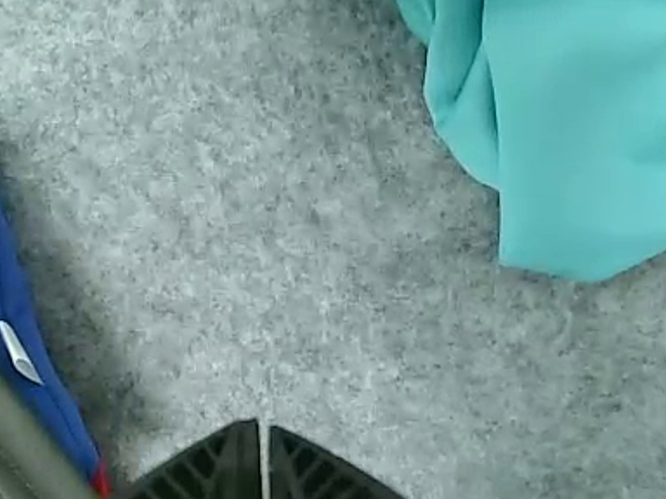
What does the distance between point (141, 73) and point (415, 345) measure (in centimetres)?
11.3

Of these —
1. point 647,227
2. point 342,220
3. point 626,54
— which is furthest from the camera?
point 342,220

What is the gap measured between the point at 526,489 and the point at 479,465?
0.02 meters

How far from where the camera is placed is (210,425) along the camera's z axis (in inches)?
9.51

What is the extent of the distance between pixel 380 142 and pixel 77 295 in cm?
10.2

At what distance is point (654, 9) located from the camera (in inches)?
7.19

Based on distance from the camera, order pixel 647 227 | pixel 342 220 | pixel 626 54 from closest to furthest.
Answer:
1. pixel 626 54
2. pixel 647 227
3. pixel 342 220

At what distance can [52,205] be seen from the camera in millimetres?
232

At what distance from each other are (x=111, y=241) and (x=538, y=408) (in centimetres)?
13.9

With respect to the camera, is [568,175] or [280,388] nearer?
[568,175]

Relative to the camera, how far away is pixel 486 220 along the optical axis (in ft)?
0.76

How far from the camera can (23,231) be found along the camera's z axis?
23.3 cm

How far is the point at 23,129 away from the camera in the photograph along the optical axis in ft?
0.75

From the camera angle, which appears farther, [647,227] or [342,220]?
[342,220]

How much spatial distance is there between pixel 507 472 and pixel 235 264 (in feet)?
0.35

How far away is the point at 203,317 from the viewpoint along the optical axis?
0.777ft

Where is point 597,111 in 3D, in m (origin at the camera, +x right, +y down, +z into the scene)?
(0.063, -0.033, 0.194)

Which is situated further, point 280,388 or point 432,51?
point 280,388

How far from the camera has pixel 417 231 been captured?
0.23 metres

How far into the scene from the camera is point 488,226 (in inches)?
9.15

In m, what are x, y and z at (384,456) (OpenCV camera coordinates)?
(0.016, 0.065, 0.243)

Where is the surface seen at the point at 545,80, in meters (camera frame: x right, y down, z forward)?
(0.051, -0.040, 0.193)

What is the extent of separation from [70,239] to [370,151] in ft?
0.31
